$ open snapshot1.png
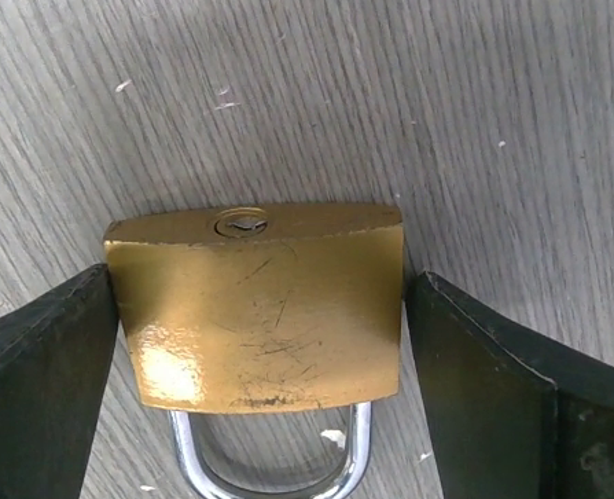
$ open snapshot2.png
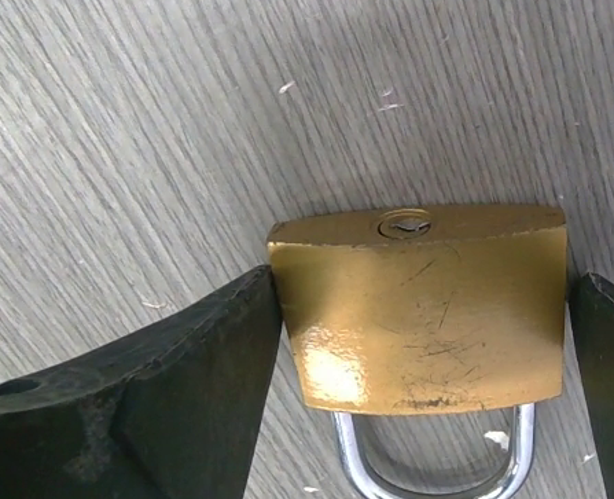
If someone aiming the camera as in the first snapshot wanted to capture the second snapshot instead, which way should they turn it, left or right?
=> left
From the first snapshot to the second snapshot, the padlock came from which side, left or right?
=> left
